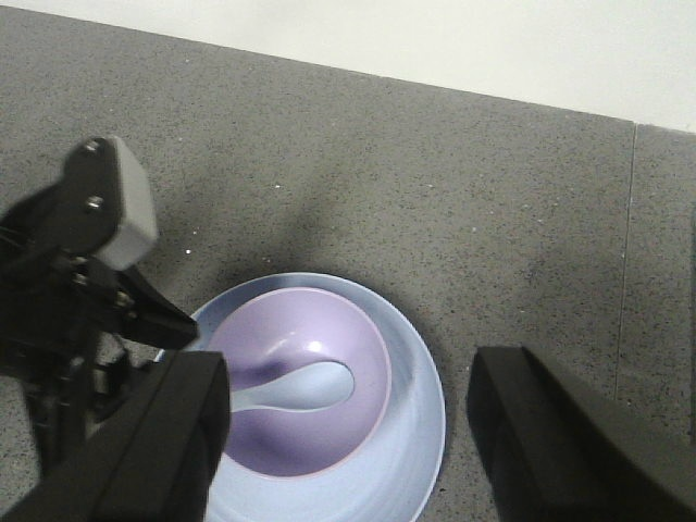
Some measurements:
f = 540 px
Input: Which is further into the scene, pixel column 15, row 306 or pixel column 550, row 333?
Output: Pixel column 550, row 333
Input: Estimate how far from the lens pixel column 486, row 158 is.
Output: Roughly 547 millimeters
Input: Can you measure pixel column 15, row 306 to pixel column 477, row 164?
Output: Roughly 425 millimeters
